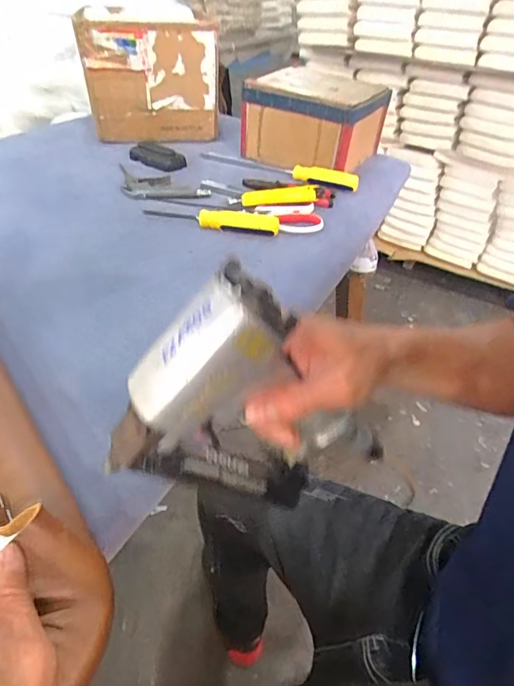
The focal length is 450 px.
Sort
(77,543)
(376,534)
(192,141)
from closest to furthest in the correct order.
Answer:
(77,543)
(376,534)
(192,141)

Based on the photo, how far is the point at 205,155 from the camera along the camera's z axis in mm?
855

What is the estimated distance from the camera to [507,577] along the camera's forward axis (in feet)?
0.988

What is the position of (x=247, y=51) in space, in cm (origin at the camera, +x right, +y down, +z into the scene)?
(-4.4, -137.8, 211.7)

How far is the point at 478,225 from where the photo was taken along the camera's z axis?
1.782 m

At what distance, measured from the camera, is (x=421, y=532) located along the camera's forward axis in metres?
0.505

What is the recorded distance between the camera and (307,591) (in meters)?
0.497

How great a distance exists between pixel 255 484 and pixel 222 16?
6.726ft

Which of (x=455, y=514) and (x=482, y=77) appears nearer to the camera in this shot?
(x=455, y=514)

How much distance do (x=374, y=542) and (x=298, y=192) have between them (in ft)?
1.677

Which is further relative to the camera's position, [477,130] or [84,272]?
[477,130]

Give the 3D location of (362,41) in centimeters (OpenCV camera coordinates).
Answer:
(35.7, -101.9, 151.3)

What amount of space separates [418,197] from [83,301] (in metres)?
1.595

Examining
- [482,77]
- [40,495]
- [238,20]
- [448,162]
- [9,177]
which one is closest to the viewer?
[40,495]

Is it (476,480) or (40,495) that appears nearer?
(40,495)

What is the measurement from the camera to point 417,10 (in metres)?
1.410

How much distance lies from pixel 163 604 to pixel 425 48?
1774 millimetres

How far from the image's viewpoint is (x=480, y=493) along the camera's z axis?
1.235 meters

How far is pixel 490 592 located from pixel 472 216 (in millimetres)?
1741

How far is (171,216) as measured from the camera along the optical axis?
25.61 inches

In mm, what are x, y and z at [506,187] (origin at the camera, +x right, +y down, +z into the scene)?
(893, -558, 1603)

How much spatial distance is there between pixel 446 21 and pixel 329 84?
0.941 meters

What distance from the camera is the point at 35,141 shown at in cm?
90.7
